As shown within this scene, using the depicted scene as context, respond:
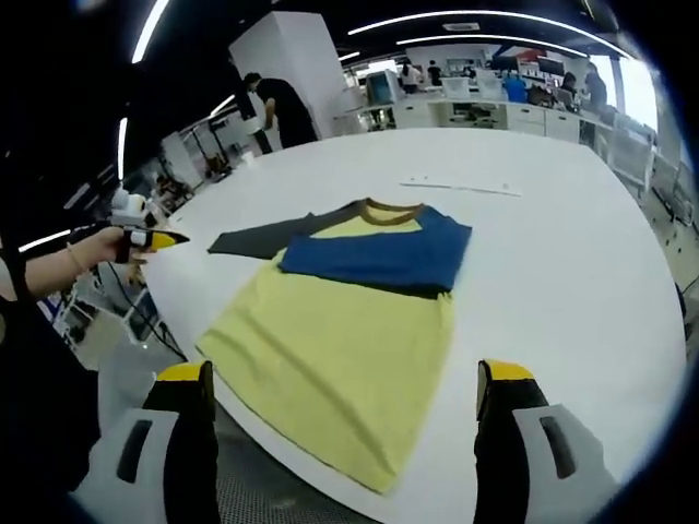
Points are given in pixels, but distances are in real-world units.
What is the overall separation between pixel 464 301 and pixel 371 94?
261.5cm

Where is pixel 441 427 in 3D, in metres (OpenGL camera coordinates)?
(0.091, -0.155, -0.164)

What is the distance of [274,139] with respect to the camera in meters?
2.976

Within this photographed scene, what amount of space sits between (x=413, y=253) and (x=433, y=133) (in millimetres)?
750

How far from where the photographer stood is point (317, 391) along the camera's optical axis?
231 millimetres

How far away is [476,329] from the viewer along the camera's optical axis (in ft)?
0.741

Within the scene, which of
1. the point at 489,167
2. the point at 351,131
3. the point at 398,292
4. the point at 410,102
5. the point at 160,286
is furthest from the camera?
the point at 351,131

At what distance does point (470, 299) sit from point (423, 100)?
229.1cm

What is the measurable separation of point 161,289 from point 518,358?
2.742ft

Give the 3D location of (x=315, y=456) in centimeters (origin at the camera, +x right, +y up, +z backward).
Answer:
(-3.1, -19.8, -17.4)

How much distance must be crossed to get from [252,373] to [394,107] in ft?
8.065

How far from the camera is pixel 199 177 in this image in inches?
191.97

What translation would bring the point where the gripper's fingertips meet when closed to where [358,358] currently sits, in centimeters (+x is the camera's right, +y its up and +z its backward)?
(0.4, -5.3, -11.9)

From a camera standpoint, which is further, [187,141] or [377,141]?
[187,141]

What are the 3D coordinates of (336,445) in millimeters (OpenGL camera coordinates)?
(-8, -182, -177)

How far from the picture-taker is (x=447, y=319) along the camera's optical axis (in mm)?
244

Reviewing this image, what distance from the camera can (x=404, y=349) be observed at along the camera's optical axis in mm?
239

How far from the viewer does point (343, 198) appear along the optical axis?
21.98 inches

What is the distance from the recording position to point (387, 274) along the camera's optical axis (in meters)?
0.326

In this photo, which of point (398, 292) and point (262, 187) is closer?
point (398, 292)

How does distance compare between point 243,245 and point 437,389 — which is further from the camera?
point 243,245

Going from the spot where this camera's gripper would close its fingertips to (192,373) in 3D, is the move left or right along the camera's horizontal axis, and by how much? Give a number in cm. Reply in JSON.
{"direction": "left", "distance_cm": 8.2}

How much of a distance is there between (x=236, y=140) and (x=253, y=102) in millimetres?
2672

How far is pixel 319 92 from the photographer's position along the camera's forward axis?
235.5cm

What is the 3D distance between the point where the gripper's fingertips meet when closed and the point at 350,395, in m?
0.118

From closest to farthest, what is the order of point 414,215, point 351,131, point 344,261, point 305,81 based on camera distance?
point 344,261, point 414,215, point 305,81, point 351,131

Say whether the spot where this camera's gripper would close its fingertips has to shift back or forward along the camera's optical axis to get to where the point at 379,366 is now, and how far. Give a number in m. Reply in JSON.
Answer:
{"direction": "forward", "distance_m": 0.105}
